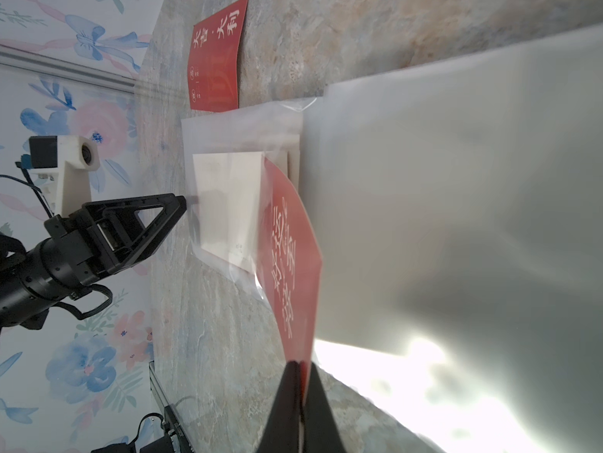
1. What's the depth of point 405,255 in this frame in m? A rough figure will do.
Roughly 0.12 meters
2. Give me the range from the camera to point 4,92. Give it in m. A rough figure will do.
Roughly 0.59 meters
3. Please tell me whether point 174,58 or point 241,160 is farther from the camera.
Point 174,58
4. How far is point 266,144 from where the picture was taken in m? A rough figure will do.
Roughly 0.18 meters
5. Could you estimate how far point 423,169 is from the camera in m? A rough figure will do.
Roughly 0.11 meters
